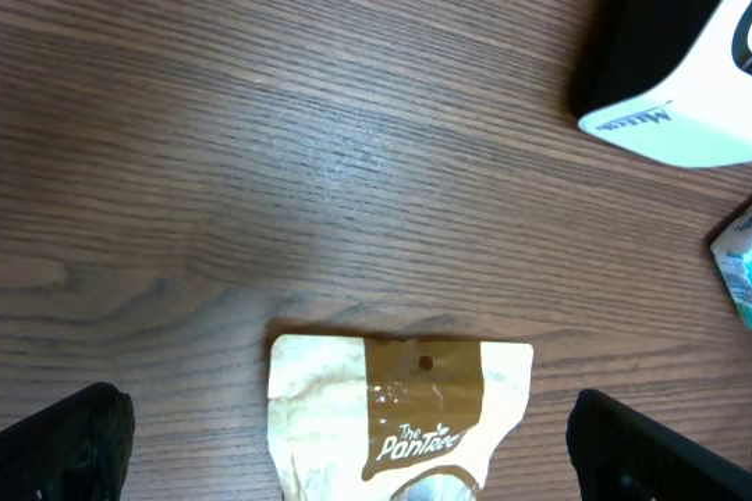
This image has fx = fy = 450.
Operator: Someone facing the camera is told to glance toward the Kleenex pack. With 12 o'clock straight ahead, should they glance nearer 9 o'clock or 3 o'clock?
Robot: 9 o'clock
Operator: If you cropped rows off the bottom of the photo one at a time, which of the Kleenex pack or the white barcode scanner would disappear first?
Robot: the Kleenex pack
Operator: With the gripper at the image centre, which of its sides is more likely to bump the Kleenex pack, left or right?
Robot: right
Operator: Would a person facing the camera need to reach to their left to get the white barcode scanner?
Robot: yes
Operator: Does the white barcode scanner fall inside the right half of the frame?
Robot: yes
